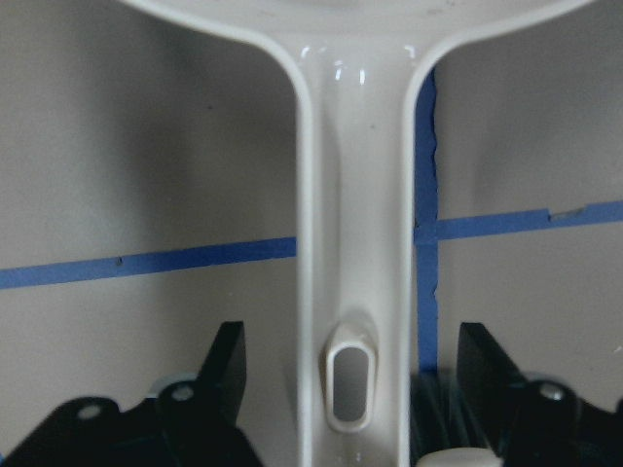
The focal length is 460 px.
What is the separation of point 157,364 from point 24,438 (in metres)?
0.090

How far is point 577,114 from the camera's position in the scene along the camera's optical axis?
0.185m

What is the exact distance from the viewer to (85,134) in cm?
18.4

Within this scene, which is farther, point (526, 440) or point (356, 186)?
point (356, 186)

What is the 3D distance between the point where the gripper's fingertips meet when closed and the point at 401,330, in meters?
0.035

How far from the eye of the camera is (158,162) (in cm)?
18.9

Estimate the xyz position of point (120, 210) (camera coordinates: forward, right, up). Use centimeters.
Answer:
(19.6, -8.6, 0.9)

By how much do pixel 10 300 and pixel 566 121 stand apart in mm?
258

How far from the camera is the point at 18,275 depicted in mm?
207

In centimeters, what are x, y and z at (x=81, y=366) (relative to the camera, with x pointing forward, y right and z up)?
(22.6, -11.9, -6.7)

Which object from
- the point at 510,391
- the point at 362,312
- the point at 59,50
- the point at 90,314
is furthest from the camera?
the point at 90,314

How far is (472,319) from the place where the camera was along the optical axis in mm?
221

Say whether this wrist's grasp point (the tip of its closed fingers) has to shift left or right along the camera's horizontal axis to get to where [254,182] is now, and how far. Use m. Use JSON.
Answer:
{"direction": "left", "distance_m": 0.039}

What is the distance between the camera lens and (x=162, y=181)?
0.629ft

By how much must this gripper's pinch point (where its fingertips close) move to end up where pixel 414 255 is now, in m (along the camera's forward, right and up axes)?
(0.047, 0.031, 0.028)

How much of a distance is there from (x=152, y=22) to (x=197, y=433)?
14.7 centimetres

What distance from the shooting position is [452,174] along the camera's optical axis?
0.193 metres

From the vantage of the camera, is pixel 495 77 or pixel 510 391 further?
pixel 495 77

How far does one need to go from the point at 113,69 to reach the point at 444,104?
0.130 m

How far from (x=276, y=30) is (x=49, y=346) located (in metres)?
0.184

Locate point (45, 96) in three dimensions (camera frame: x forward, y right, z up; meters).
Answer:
(0.178, -0.107, 0.053)

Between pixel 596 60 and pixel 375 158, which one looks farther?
pixel 596 60

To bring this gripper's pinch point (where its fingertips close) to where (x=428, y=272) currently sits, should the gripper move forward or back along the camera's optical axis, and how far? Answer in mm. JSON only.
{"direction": "forward", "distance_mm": 51}

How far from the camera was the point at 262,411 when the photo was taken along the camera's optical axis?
0.785 ft

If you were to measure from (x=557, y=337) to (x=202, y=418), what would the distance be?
0.196 m

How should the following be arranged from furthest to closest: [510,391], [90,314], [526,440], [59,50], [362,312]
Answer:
[90,314], [59,50], [362,312], [510,391], [526,440]

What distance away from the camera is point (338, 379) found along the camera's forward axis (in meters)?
0.134
